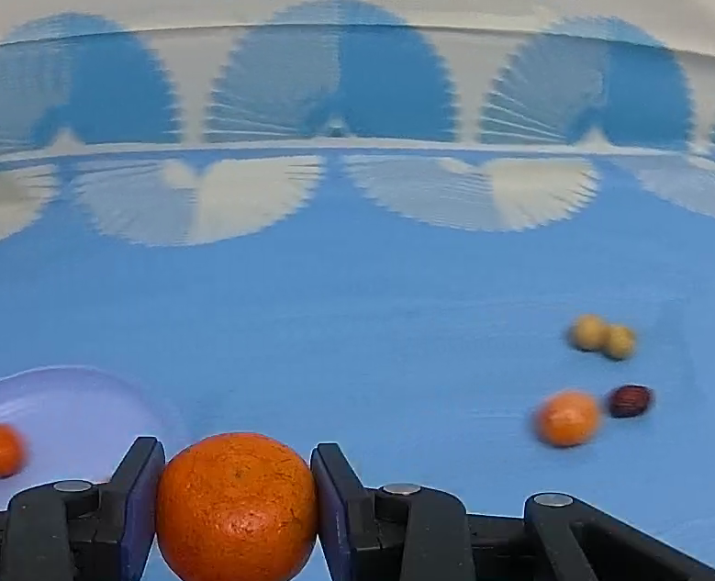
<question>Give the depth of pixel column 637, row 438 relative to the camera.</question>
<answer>~43.3 cm</answer>
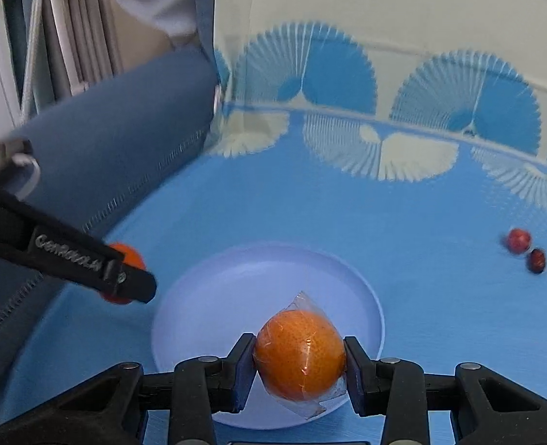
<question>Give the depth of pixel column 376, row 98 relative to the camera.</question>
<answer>~59.0 cm</answer>
